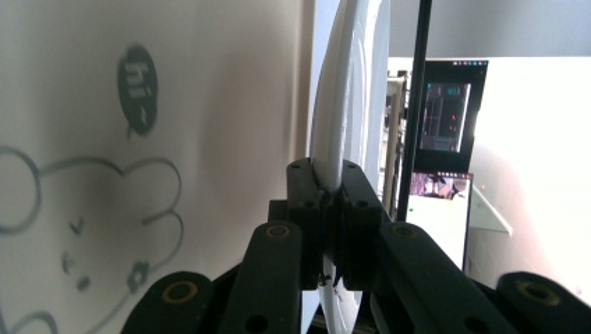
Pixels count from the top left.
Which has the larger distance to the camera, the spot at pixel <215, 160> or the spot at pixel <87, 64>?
the spot at pixel <215, 160>
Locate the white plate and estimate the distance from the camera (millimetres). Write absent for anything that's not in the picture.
<339, 118>, 91 millimetres
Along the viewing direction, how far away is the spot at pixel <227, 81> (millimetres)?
around 164 millimetres
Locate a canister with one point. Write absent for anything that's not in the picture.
absent
